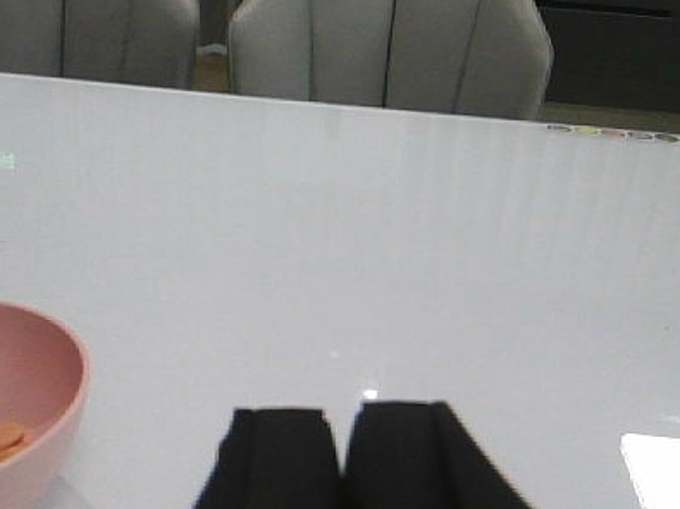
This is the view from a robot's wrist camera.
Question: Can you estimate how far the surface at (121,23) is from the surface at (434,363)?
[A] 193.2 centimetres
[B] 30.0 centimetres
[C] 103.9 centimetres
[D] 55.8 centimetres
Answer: [C]

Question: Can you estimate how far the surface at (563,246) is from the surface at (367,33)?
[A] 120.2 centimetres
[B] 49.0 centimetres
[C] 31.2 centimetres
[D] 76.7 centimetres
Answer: [D]

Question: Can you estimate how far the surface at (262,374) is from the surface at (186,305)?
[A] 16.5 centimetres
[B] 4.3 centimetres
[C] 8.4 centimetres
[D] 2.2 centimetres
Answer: [C]

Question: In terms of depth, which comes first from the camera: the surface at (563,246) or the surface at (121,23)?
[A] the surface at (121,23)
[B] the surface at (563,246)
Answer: [B]

